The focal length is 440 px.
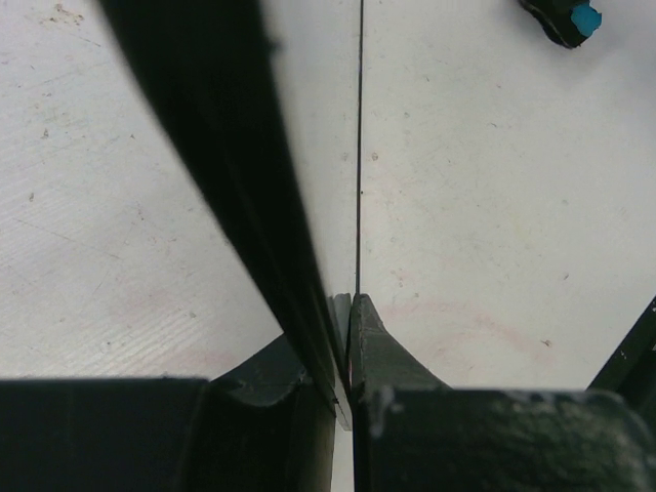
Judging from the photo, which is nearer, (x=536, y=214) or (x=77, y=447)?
(x=77, y=447)

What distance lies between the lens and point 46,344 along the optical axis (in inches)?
7.75

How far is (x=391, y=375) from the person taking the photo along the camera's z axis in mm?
78

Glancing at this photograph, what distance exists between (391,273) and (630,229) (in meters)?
0.20

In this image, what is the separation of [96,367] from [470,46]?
0.32m

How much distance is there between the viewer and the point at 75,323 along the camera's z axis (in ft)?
0.66

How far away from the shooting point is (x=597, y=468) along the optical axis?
0.03 metres

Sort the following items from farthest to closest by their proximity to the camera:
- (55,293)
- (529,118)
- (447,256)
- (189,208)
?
1. (529,118)
2. (447,256)
3. (189,208)
4. (55,293)

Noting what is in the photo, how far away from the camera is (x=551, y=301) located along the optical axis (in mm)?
273

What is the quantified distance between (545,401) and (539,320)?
26.5 centimetres

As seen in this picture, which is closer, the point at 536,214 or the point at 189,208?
the point at 189,208

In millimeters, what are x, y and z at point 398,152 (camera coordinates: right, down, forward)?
(45, -59, 280)

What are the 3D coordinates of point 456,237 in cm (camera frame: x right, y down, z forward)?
(8.0, -0.5, 27.0)

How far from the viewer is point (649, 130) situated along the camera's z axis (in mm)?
359

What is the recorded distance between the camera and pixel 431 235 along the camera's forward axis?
26.6 cm

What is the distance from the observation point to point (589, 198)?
0.31m

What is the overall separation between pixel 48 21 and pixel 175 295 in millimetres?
166

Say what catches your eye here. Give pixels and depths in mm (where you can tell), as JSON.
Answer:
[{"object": "whiteboard", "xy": [332, 142], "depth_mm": 260}, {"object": "eraser", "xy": [568, 14]}]
